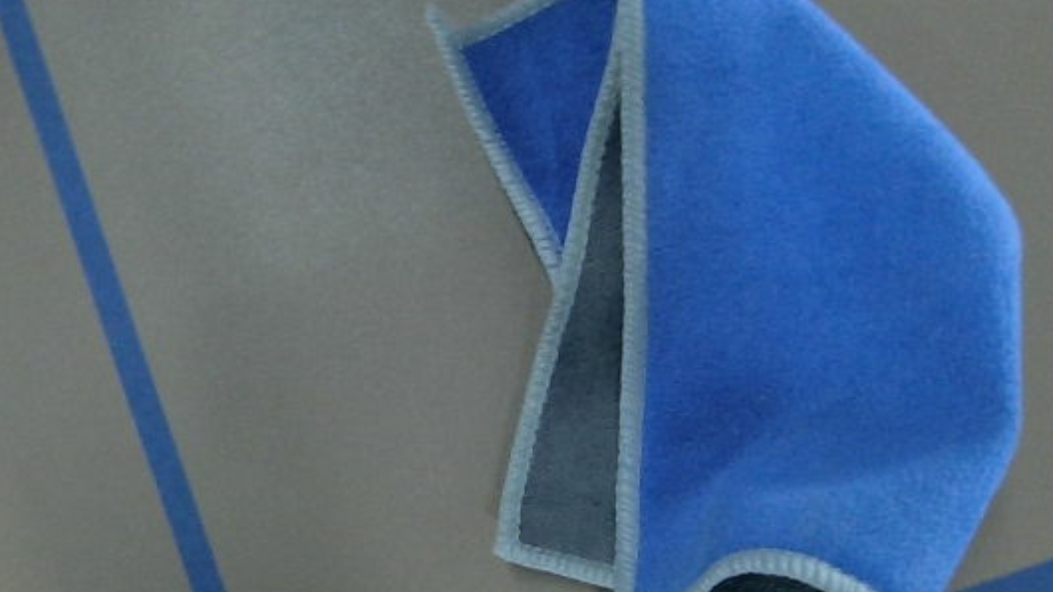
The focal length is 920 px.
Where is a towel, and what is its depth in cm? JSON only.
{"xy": [773, 412], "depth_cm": 25.8}
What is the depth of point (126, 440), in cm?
28.9
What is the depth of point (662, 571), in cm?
25.5
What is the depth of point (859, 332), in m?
0.247
